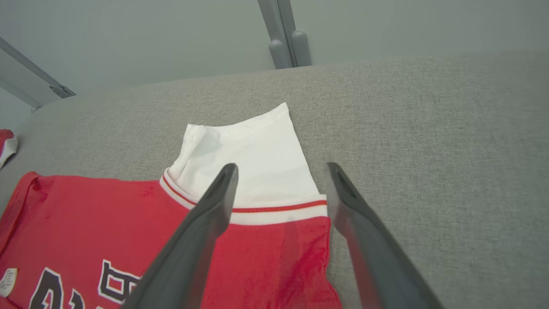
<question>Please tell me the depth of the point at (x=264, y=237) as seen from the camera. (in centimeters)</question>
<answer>I'd say 16.6 cm.</answer>
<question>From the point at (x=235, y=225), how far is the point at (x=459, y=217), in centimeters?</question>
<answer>About 15.9 cm apart.</answer>
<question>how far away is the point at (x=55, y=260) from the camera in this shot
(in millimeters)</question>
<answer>I'd estimate 212 mm.</answer>
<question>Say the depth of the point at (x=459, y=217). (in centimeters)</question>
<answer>14.5 cm or so.</answer>
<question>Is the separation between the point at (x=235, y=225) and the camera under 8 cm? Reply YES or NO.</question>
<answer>NO</answer>
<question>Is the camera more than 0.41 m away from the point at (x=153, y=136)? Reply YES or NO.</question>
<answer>NO</answer>
